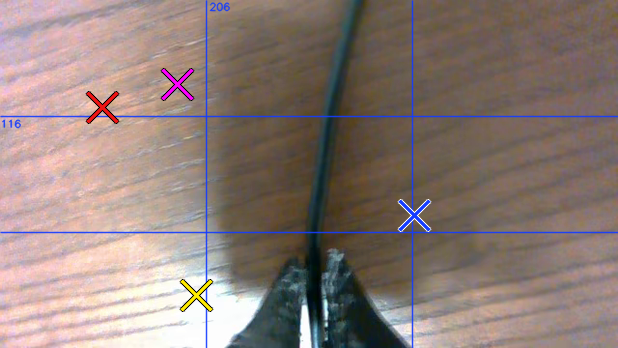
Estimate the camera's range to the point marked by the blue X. about 9.6 cm
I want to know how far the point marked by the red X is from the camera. about 9.7 cm
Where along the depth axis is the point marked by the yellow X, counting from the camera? about 10.4 cm
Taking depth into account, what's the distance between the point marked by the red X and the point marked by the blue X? about 10.3 cm
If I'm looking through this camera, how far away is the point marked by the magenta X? about 9.5 cm
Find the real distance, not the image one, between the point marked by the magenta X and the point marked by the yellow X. about 6.8 cm
